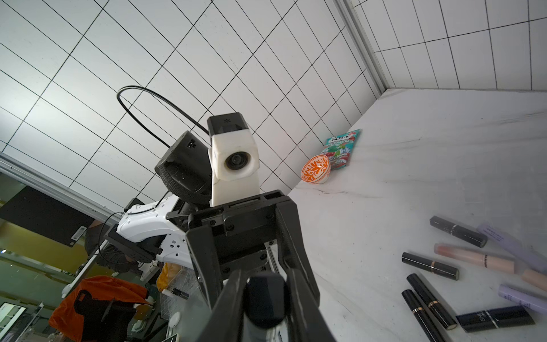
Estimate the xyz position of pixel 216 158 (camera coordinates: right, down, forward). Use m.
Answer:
(-0.036, -0.009, 0.140)

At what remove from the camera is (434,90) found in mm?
583

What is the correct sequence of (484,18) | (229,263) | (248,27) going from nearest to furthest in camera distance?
1. (229,263)
2. (484,18)
3. (248,27)

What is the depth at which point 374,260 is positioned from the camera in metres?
0.430

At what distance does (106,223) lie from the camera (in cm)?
65.6

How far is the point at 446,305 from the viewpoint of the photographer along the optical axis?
0.318 metres

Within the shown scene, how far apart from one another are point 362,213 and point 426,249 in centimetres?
15.3

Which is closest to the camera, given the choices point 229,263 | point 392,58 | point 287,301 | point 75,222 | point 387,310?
point 287,301

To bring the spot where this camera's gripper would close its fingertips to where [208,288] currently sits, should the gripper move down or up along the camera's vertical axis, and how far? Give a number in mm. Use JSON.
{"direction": "down", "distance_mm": 24}

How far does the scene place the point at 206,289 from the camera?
0.132 m

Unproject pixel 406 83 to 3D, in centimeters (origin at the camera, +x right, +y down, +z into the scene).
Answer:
(50.0, -29.1, 67.7)

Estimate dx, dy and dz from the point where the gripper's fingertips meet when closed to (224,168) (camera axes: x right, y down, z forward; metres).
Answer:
(-0.031, -0.052, 0.049)

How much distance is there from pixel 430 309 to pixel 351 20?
762mm

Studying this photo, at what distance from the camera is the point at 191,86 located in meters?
0.613

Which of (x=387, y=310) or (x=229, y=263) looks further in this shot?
(x=387, y=310)

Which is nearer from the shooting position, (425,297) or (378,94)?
(425,297)

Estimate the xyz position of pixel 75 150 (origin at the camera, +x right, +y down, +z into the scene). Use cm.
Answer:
(-58.6, -6.0, 58.8)

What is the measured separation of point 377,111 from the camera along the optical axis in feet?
2.321

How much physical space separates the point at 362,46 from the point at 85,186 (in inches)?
41.51

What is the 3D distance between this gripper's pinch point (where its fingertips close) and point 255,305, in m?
0.019

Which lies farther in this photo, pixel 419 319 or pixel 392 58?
pixel 392 58

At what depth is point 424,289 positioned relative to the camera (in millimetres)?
336

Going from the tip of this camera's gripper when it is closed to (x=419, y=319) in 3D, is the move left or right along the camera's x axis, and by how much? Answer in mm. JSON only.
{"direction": "right", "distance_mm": 257}

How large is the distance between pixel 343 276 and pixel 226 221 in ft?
1.380

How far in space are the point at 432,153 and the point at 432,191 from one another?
10.7 cm

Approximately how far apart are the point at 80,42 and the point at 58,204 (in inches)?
21.51

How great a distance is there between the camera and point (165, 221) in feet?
1.210
